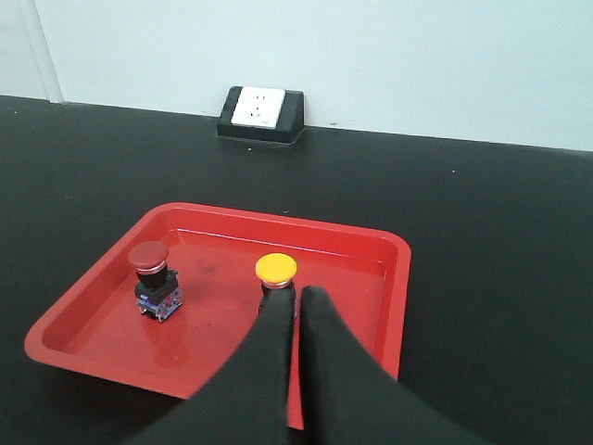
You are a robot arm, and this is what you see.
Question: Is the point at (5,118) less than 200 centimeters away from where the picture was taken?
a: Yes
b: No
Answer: a

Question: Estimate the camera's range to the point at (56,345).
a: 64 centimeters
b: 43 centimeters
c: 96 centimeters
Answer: b

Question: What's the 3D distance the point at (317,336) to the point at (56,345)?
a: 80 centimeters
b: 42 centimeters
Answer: b

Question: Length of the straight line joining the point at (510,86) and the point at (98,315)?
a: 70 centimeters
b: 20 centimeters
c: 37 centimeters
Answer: a

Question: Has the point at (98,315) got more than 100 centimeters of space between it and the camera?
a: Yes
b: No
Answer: b

